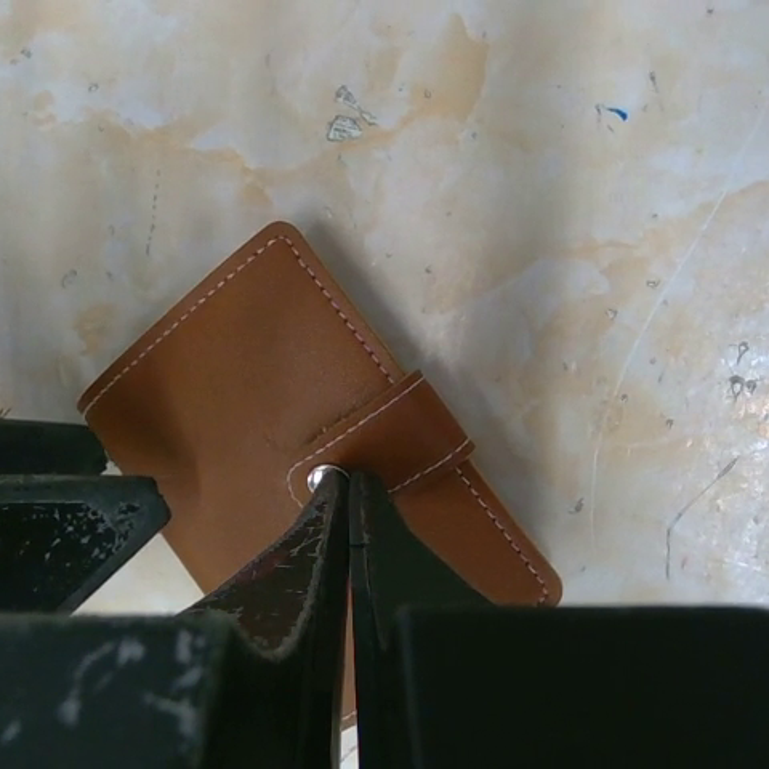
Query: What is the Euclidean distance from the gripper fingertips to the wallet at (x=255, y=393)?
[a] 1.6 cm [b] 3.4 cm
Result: b
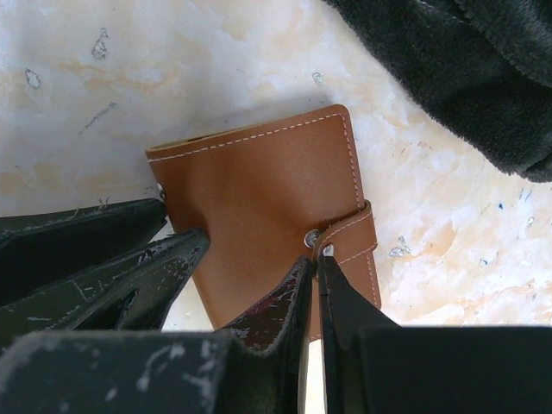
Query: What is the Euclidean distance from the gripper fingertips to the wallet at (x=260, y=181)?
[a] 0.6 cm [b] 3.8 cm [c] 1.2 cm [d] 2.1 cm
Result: b
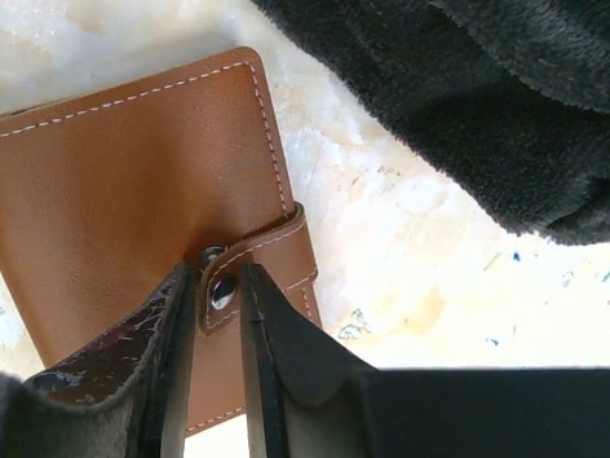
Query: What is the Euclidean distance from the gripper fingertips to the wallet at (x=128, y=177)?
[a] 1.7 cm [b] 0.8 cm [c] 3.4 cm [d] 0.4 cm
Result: c
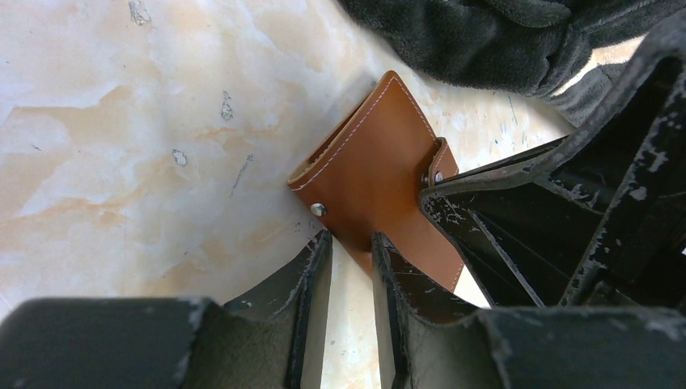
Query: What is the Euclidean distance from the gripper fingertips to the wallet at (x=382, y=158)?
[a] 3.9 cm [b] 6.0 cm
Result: a
